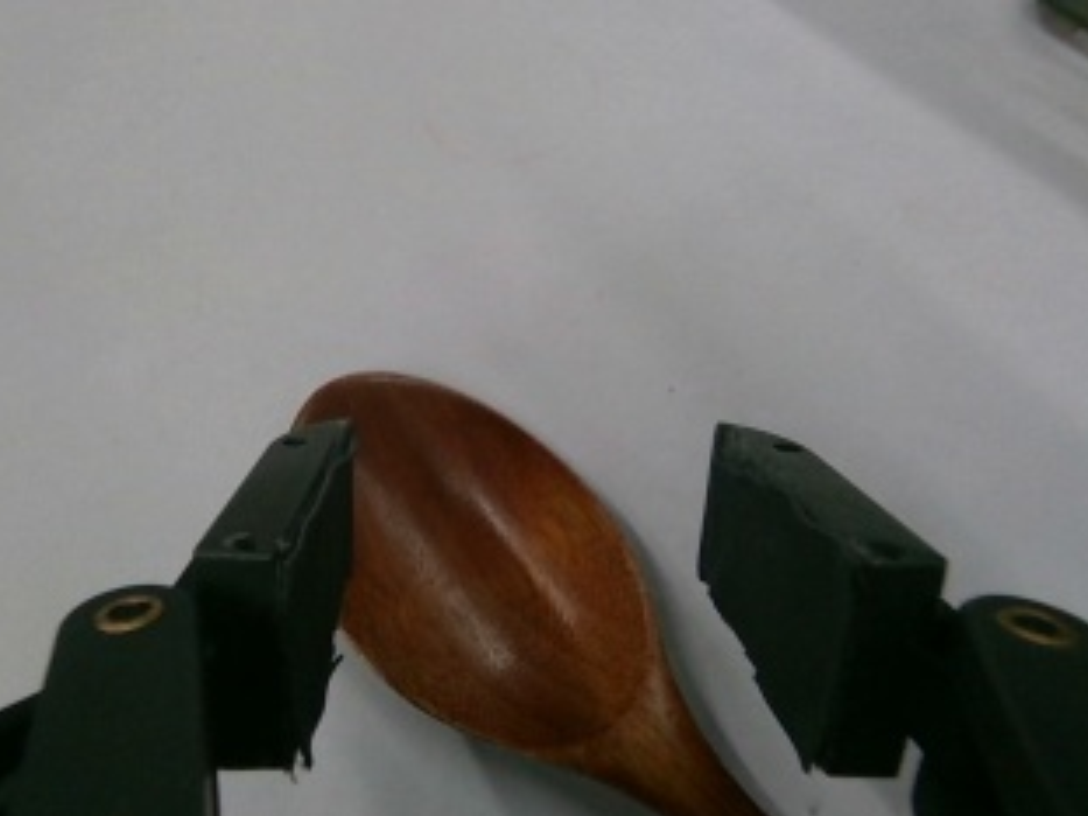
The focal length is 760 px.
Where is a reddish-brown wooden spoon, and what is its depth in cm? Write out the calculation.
Position in the image: (502, 579)
Edge pixels: (400, 695), (640, 566)
Size in pixels = √((640 − 400)² + (695 − 566)²) = 272 px
Physical size ≈ 3.5 cm
Depth = focal length × physical size ÷ size in pixels = 760 × 3.5 ÷ 272 = 9.8 cm
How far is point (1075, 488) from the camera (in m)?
0.113
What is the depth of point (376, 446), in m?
0.112
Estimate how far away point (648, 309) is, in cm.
13.7
